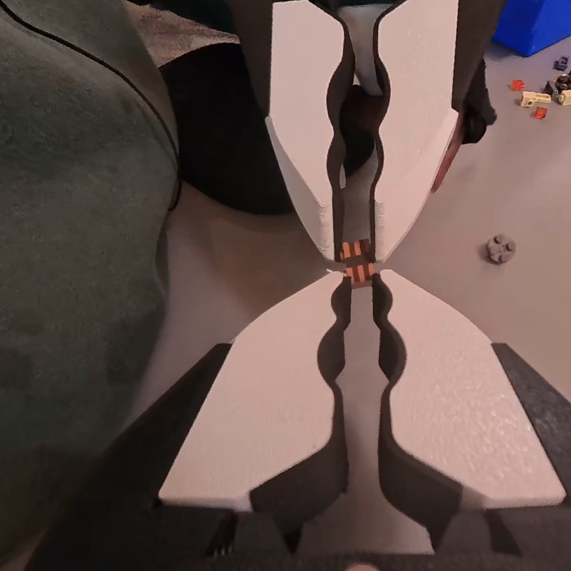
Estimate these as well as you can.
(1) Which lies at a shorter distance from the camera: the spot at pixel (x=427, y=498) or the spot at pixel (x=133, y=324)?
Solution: It's the spot at pixel (x=427, y=498).
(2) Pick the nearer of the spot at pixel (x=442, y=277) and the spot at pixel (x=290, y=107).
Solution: I'd say the spot at pixel (x=290, y=107).
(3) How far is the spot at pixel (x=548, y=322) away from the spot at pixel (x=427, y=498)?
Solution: ~0.170 metres
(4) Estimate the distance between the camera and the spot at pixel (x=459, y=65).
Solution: Approximately 0.129 metres.
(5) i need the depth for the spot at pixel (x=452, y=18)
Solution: The depth is 0.131 metres.
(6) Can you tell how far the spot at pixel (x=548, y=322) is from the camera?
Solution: Looks like 0.190 metres.
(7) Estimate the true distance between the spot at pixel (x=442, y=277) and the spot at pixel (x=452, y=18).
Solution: About 0.124 metres.
